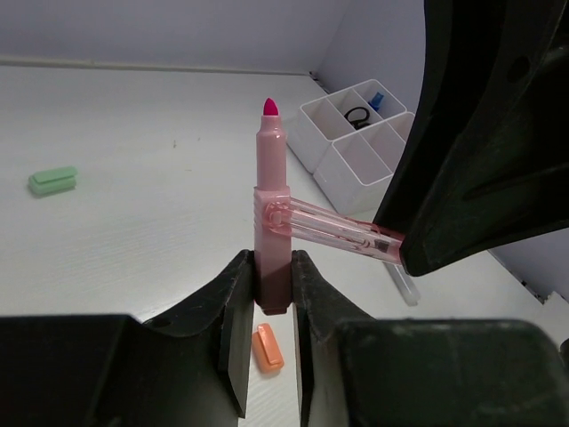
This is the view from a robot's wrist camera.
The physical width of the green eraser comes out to 0.9 in.
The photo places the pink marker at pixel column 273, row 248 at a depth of 4.9 in.
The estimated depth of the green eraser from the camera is 14.3 in.
